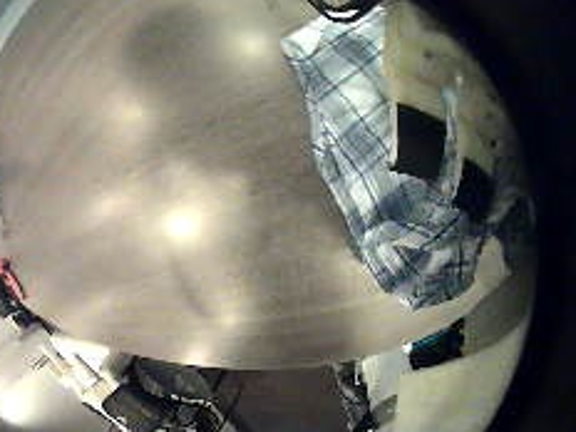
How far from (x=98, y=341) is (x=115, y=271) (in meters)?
0.288

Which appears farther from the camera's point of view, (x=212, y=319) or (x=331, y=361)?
(x=331, y=361)

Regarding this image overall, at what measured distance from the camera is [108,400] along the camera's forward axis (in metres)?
0.356

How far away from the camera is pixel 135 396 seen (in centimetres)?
50.5

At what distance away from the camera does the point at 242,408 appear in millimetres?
1279

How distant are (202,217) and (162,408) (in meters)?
1.478

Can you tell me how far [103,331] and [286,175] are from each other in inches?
17.51

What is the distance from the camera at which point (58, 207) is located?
13.6cm

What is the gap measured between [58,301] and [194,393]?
1124 millimetres

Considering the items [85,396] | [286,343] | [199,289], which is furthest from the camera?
[85,396]

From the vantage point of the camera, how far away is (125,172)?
0.471ft

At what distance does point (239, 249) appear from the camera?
173 mm

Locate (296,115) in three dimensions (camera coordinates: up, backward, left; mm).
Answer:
(81, -151, -12)

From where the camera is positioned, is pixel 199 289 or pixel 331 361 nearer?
pixel 199 289

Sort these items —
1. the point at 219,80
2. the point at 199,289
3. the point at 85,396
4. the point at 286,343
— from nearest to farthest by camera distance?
the point at 219,80
the point at 199,289
the point at 286,343
the point at 85,396

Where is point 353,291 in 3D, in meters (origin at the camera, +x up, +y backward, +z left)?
(-0.074, -0.192, -0.073)

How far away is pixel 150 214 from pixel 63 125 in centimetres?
19.8

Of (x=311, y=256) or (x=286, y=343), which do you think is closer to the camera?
(x=311, y=256)

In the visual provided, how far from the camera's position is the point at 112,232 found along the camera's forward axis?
0.156 metres

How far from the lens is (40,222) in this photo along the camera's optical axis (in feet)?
0.437

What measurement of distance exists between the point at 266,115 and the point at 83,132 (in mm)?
217

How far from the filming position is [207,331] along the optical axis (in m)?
0.197

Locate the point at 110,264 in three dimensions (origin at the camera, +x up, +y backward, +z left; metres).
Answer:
(-0.060, -0.165, 0.232)
